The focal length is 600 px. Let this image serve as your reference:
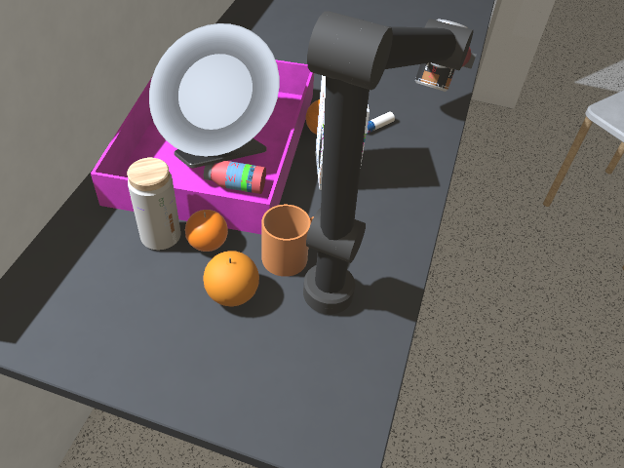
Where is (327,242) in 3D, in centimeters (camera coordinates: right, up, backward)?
(2.0, -1.1, -79.8)

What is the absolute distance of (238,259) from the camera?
86.6 cm

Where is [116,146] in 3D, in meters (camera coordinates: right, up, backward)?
(-0.341, 0.152, -1.036)

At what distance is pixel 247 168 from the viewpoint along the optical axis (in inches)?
40.60

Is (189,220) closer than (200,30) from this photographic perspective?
Yes

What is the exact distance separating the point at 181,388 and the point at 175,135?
1.540ft

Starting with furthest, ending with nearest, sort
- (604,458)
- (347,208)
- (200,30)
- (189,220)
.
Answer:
(604,458) → (200,30) → (189,220) → (347,208)

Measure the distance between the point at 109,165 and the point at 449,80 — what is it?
652mm

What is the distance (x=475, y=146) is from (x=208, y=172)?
186.1 centimetres

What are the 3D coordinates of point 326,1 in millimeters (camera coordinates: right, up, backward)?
(36, 594, -1535)

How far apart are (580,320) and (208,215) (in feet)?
5.226

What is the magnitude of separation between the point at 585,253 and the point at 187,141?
5.742 feet

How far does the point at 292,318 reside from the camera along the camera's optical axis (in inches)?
35.21

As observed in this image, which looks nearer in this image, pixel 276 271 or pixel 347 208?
pixel 347 208

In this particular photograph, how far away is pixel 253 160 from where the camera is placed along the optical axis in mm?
1117

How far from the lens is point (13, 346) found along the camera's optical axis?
83.4 cm

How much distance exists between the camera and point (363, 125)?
0.638m

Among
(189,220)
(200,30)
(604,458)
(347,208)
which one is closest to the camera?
(347,208)

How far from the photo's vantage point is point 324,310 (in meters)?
0.892

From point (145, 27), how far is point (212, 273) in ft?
2.852

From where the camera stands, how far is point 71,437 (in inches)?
65.47

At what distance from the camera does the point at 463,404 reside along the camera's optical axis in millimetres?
1837
